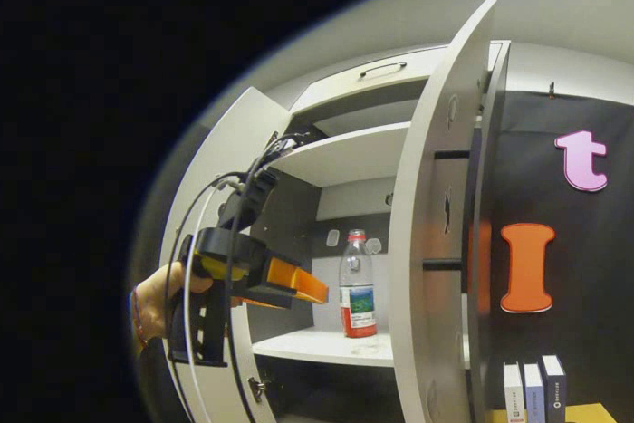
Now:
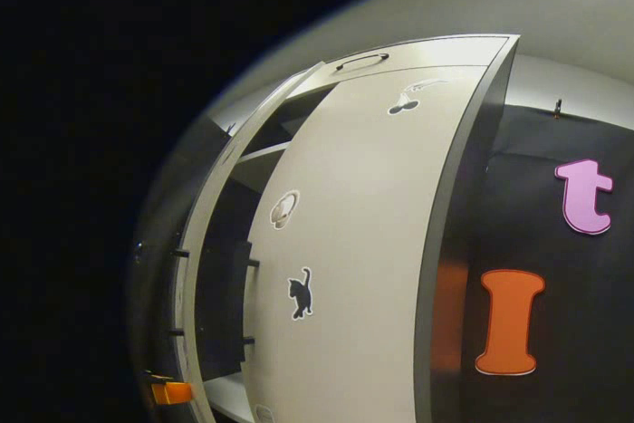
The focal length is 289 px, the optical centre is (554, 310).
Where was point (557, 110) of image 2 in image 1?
[551, 91]
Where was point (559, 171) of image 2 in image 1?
[558, 142]
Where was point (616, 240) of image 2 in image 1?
[613, 195]
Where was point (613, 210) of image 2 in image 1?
[608, 170]
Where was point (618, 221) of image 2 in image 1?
[613, 179]
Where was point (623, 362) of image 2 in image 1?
[629, 301]
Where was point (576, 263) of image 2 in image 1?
[580, 215]
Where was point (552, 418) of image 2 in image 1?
[570, 355]
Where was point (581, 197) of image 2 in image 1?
[580, 161]
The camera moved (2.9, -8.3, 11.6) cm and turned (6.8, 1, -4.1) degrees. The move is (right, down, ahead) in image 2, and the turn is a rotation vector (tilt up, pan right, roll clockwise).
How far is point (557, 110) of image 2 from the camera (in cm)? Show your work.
Match in image 1: (551, 91)
Lens distortion: too large to triangulate
Estimated depth: about 81.3 cm
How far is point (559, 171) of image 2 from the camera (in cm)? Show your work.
Match in image 1: (558, 142)
Lens distortion: too large to triangulate
Estimated depth: about 80.8 cm
